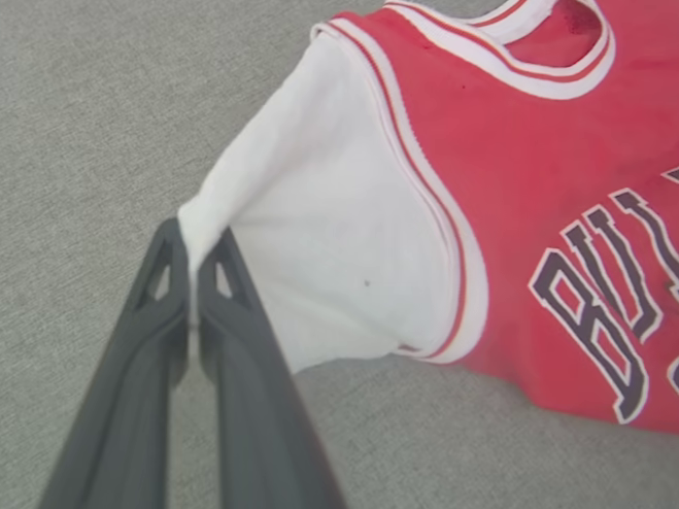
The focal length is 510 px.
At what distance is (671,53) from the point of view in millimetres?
318

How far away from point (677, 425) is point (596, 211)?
0.316 feet

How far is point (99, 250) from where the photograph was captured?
22.4cm

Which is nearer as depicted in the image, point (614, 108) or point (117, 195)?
point (117, 195)

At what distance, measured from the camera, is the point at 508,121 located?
0.897 feet

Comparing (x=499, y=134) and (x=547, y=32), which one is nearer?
(x=499, y=134)

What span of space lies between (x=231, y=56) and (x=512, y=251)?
0.579ft

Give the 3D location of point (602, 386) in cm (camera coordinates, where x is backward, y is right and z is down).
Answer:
(-24.9, 10.8, 5.5)

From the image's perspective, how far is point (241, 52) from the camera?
277 mm

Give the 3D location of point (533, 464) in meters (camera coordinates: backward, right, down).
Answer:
(-0.246, 0.079, 0.088)

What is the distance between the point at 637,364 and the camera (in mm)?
254

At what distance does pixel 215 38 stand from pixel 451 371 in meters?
0.21

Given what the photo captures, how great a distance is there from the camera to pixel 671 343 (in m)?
0.26

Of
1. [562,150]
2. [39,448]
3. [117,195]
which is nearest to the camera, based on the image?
[39,448]

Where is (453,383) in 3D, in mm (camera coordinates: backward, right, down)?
(-245, 47, 56)

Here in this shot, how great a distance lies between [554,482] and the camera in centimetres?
24.7

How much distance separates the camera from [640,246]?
0.27 m

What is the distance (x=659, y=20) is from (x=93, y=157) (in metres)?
0.34

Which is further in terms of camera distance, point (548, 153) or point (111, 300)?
point (548, 153)

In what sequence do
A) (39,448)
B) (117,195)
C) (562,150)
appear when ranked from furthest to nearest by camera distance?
(562,150)
(117,195)
(39,448)

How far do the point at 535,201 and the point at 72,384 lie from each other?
0.23 metres

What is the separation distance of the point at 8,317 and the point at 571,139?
287 millimetres

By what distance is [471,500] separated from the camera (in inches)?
9.26
